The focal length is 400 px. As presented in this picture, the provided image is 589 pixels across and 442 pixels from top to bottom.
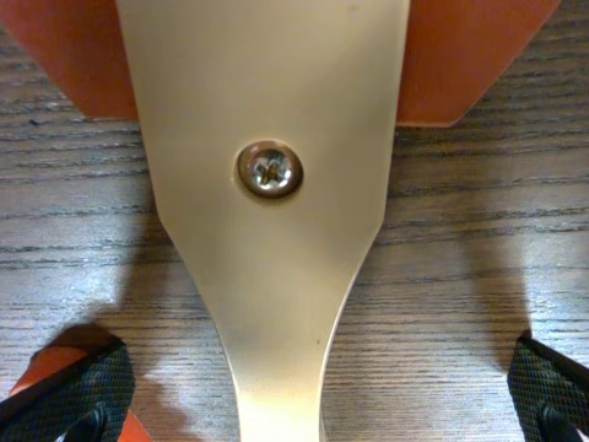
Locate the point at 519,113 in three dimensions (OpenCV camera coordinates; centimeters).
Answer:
(3.8, -1.8, 6.4)

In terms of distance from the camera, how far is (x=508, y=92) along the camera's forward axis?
63 millimetres

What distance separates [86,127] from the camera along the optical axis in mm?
72

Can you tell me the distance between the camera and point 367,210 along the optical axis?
0.197 ft

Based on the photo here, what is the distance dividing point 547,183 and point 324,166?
0.145 ft

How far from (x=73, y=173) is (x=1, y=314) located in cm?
4.4

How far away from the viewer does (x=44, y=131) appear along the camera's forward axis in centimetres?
7.3

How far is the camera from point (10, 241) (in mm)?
85

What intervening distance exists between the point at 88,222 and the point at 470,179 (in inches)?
2.90

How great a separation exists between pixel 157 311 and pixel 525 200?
8.0 cm

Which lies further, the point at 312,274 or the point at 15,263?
the point at 15,263

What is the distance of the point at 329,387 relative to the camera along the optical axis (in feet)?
0.33

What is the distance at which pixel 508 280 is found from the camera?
0.08 m

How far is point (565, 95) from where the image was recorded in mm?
62

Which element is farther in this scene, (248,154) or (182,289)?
(182,289)

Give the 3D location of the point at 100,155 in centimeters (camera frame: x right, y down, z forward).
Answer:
(-3.5, -1.2, 7.4)

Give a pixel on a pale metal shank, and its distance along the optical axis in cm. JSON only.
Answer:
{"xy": [268, 247], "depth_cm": 6.4}
